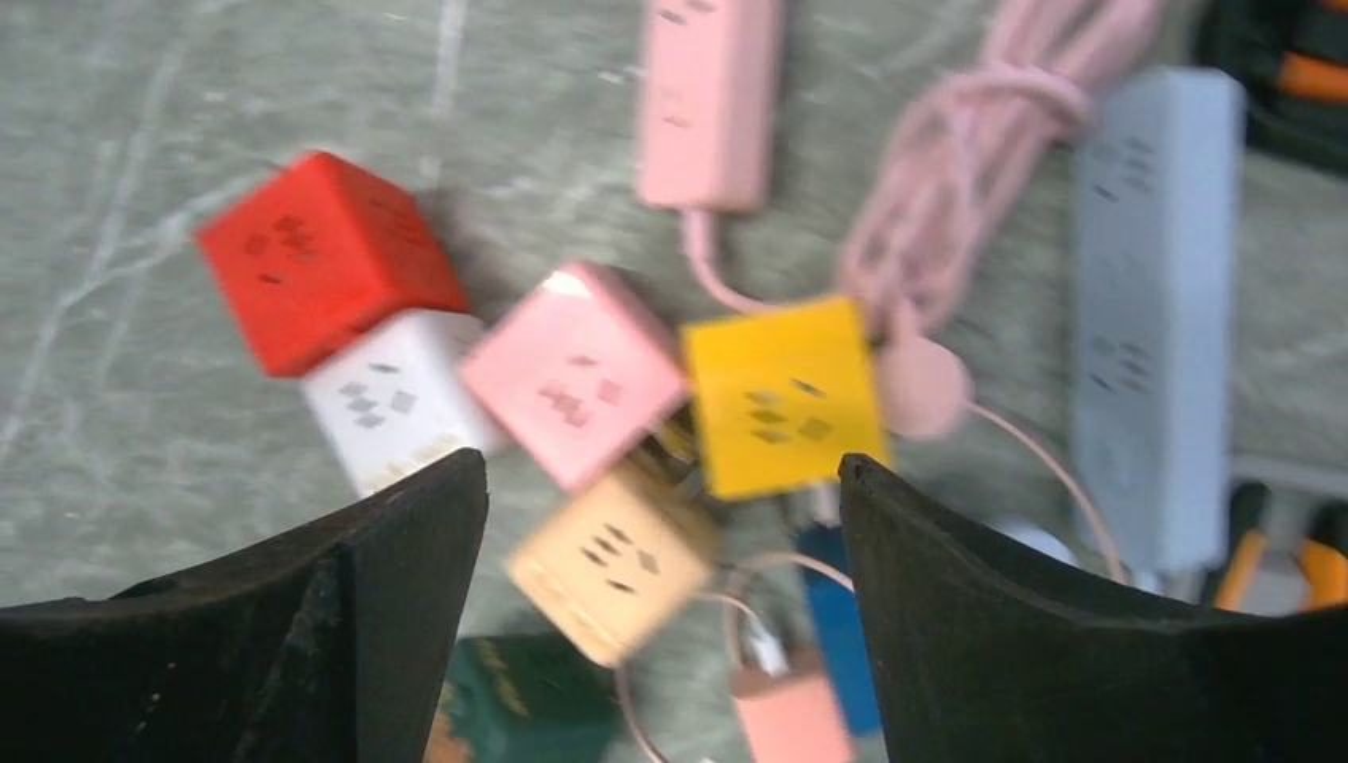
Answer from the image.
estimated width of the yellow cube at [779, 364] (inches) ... 2
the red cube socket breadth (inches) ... 3
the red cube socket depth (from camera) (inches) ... 9
